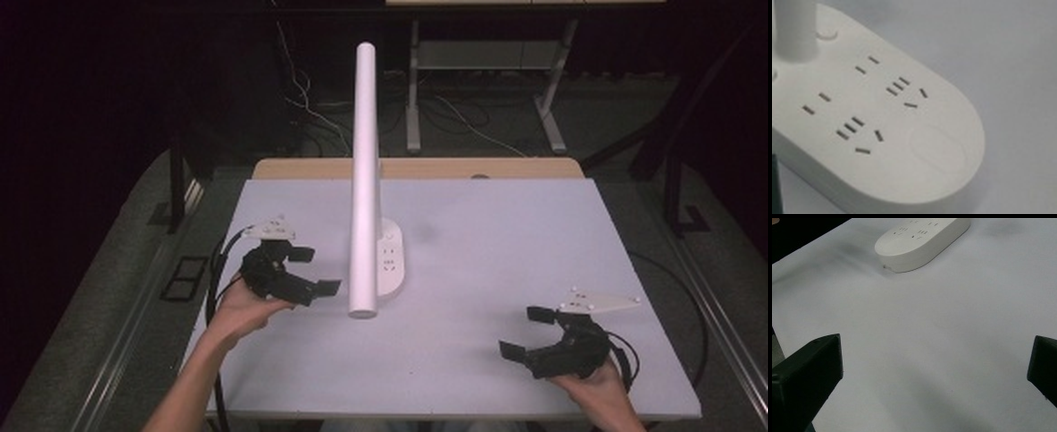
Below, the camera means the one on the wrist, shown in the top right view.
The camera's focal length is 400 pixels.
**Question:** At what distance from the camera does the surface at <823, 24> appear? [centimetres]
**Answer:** ~25.7 centimetres.

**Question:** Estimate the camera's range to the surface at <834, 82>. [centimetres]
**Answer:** ~23.1 centimetres.

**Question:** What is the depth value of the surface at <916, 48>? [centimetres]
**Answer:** ~31.2 centimetres.

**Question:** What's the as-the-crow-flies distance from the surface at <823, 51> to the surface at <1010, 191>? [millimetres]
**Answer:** ~145 millimetres.

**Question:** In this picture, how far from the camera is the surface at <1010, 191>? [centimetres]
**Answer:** ~24.4 centimetres.

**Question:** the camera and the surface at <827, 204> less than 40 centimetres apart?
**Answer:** Yes.

